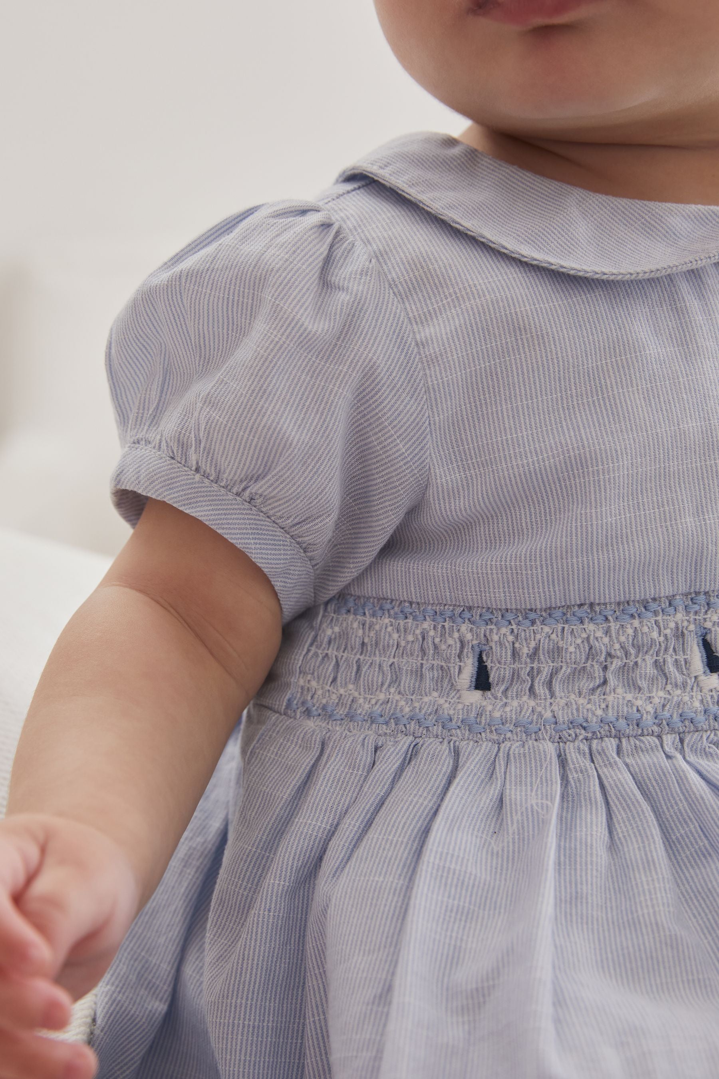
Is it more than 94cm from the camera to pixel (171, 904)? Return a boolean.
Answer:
false
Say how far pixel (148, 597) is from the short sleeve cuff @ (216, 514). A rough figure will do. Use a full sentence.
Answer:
The vector from pixel (148, 597) to the short sleeve cuff @ (216, 514) has a length of 3cm.
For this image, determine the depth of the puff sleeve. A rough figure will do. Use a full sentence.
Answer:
From the lens, the puff sleeve is about 43cm away.
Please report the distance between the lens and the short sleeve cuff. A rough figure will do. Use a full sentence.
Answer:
The distance between the lens and the short sleeve cuff is 42cm.
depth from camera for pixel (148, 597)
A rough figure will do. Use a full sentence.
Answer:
Pixel (148, 597) sits 43cm from the camera.
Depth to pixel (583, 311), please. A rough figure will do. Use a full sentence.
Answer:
The camera depth at pixel (583, 311) is 45cm.
